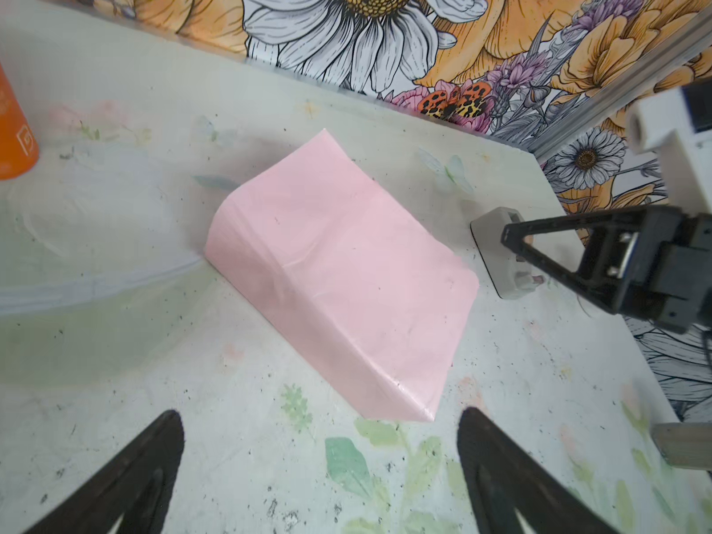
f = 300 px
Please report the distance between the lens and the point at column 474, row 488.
Estimated at 3.7in.
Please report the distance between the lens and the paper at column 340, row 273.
Estimated at 8.8in.
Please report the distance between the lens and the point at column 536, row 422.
Estimated at 15.1in.
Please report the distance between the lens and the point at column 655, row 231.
Estimated at 7.8in.
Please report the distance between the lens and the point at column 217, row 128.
Estimated at 12.3in.
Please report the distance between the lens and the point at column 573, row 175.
Estimated at 29.4in.
